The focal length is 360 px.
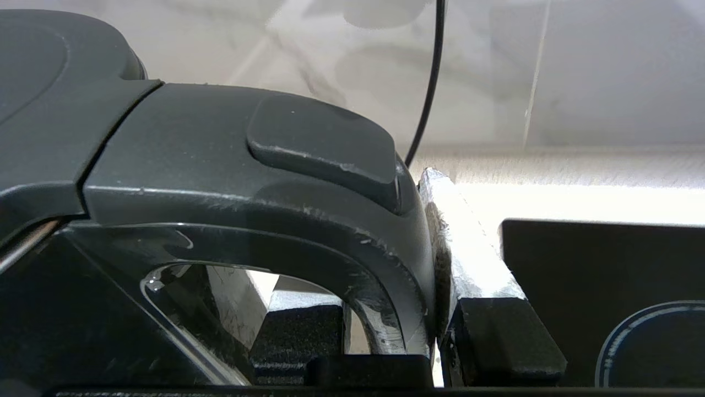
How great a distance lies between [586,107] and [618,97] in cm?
2.6

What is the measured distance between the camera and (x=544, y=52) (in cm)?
31.4

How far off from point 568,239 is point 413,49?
26.4cm

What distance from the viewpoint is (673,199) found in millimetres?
389

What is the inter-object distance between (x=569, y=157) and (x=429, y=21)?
21.7cm

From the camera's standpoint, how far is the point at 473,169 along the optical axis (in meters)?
0.421

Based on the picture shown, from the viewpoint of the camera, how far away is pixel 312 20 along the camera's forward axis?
32.6 cm

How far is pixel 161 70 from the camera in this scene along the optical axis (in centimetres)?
38.9

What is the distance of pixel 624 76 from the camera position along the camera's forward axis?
12.50 inches

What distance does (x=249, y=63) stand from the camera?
0.367 m

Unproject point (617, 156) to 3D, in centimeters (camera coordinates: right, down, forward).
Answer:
(28.2, -4.8, 37.9)

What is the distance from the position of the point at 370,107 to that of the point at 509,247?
21.8 centimetres

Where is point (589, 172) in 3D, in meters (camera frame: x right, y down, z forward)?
(0.267, -0.033, 0.403)

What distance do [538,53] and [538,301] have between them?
234 millimetres

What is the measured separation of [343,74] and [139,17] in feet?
0.679

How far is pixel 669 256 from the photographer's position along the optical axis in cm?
35.7

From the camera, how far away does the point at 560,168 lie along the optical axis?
0.403 metres

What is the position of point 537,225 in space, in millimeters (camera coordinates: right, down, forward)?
(211, 27, 408)
